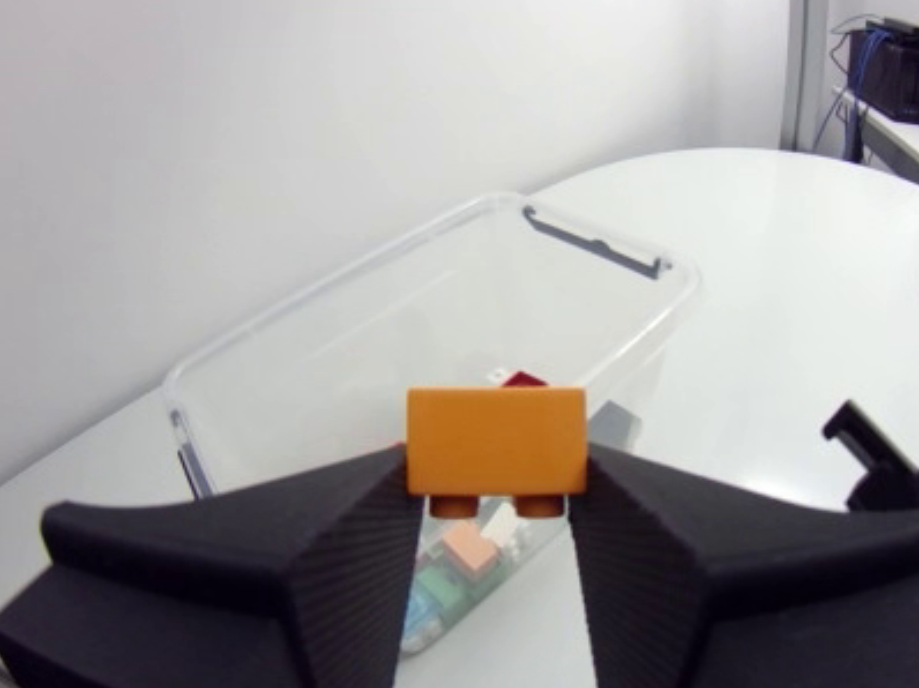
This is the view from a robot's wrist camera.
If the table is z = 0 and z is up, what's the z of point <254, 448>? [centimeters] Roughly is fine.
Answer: Point <254, 448> is 10 cm above the table.
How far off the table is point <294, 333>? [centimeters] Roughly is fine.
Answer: Measured up from the table, point <294, 333> is at 16 cm.
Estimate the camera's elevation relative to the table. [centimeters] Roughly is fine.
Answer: The lens's height over the table is 35 cm.
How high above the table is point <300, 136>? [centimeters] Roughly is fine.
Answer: Relative to the table, the height of point <300, 136> is 20 cm.
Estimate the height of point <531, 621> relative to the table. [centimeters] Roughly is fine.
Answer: Relative to the table, the height of point <531, 621> is 0 cm.
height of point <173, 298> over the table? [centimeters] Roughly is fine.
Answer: Measured up from the table, point <173, 298> is at 8 cm.
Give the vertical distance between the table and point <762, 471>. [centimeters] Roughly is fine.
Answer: Relative to the table, the height of point <762, 471> is 0 cm.
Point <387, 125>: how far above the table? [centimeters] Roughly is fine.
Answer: Point <387, 125> is 17 cm above the table.
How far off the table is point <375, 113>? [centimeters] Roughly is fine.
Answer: Relative to the table, the height of point <375, 113> is 19 cm.
